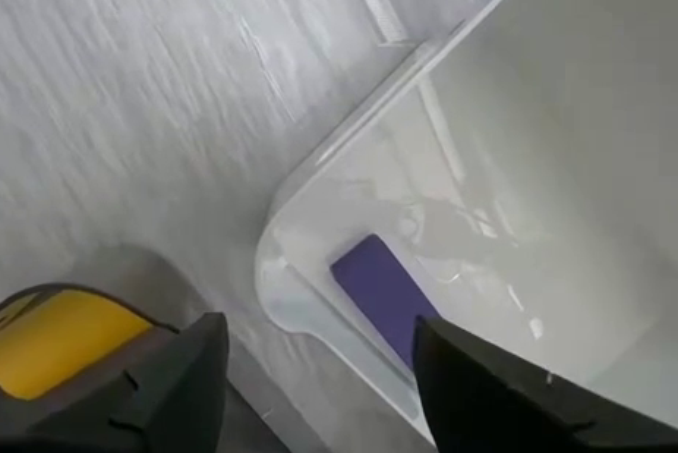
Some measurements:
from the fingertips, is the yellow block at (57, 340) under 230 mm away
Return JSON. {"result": true}
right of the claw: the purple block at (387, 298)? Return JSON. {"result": true}
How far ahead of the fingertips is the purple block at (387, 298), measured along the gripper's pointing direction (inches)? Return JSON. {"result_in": 3.4}
